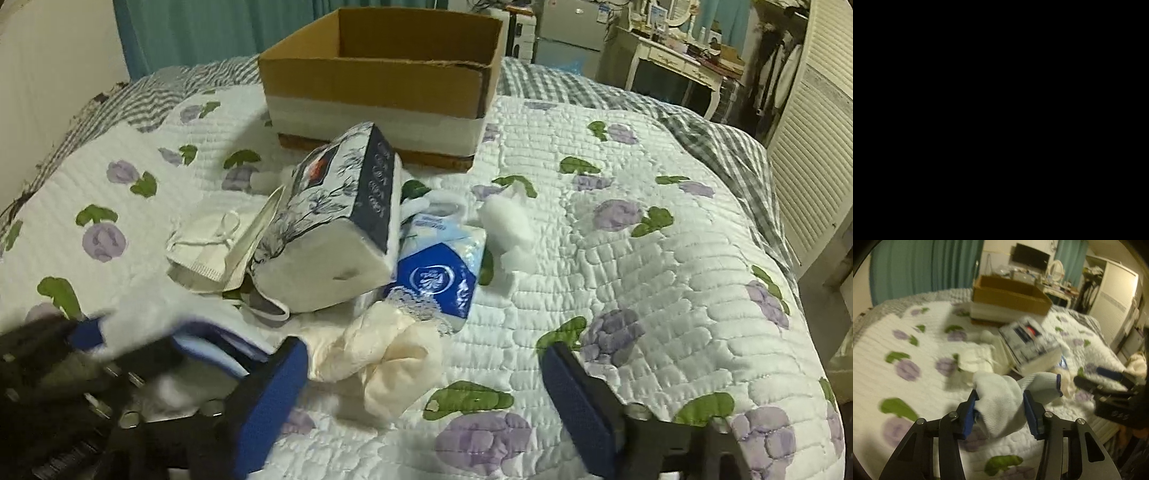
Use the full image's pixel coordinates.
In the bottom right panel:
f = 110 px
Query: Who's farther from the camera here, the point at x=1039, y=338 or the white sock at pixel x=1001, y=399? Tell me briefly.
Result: I'd go with the point at x=1039, y=338.
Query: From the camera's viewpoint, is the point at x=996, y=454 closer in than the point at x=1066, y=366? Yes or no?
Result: Yes.
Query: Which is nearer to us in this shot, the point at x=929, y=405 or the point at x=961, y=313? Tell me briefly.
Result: The point at x=929, y=405 is nearer the lens.
